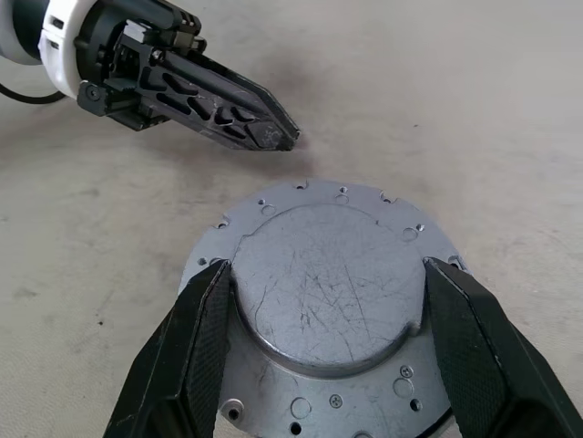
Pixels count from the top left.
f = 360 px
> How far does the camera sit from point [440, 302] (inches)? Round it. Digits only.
3
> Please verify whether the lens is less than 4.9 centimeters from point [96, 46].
No.
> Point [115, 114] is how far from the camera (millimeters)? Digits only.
120
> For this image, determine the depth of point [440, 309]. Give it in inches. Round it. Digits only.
3
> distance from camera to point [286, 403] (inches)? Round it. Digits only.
3
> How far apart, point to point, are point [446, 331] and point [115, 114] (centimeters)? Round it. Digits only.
12
